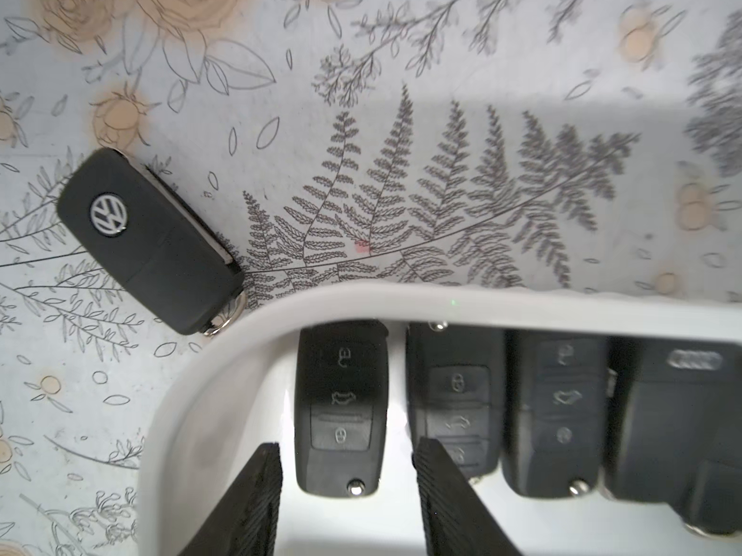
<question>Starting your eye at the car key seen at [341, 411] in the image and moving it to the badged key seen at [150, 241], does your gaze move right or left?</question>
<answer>left</answer>
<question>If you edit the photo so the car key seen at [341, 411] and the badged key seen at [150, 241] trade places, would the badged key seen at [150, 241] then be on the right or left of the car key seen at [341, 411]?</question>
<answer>right</answer>
